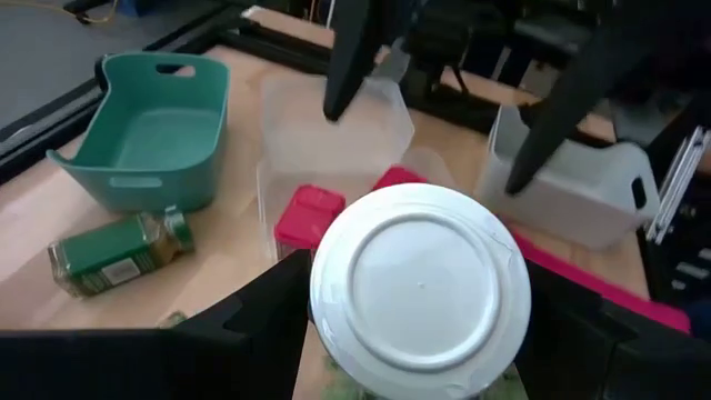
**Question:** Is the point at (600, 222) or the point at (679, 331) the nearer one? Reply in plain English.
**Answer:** Pretty sure it's the point at (679, 331).

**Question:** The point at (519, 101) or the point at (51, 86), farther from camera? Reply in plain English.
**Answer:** That would be the point at (51, 86).

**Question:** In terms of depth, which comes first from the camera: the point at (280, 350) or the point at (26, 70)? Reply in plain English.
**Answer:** Closer: the point at (280, 350)

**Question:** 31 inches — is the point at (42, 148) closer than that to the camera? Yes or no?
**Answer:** Yes

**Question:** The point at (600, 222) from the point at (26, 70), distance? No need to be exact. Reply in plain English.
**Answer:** roughly 101 inches

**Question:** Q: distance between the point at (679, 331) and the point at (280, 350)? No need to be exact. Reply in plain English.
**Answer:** Straight line: 3 inches.

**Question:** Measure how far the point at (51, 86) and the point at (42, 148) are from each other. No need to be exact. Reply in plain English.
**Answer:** approx 75 inches

